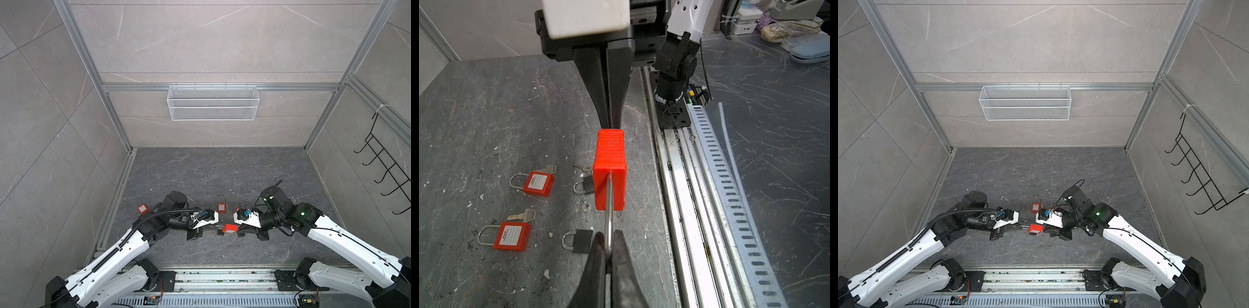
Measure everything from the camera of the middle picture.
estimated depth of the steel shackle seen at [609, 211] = 9.1 cm
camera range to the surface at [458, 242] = 28.4 cm
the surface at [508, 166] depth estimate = 36.1 cm
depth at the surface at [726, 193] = 33.2 cm
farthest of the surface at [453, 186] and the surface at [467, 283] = the surface at [453, 186]
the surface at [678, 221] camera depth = 31.0 cm
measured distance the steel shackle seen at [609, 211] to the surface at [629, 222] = 23.1 cm
